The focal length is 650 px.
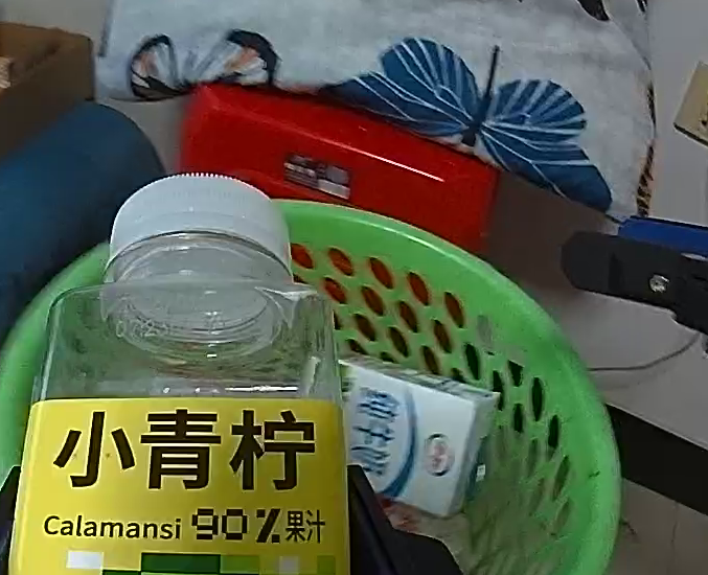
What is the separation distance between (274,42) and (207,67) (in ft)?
0.223

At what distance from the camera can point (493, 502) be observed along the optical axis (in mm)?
341

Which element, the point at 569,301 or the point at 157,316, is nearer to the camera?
the point at 157,316

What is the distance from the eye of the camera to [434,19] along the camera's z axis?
0.499m

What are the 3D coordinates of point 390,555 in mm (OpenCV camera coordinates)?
(7, 38, 88)

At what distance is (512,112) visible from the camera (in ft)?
1.626

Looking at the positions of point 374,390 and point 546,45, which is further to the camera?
point 546,45

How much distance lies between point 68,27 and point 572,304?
0.880m

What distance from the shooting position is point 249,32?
0.534 m

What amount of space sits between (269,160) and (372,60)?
0.403ft

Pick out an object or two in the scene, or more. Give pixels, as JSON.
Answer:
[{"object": "clear yellow-labelled plastic juice bottle", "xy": [183, 548]}]

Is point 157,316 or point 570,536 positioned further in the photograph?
point 570,536

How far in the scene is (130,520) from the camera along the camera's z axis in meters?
0.083

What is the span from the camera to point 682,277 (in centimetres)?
16.7

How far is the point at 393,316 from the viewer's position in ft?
1.229

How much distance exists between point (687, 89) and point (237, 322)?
75.1 centimetres

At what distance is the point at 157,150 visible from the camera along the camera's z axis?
975mm

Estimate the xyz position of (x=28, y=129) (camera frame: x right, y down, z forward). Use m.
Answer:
(-0.458, -0.238, 0.826)
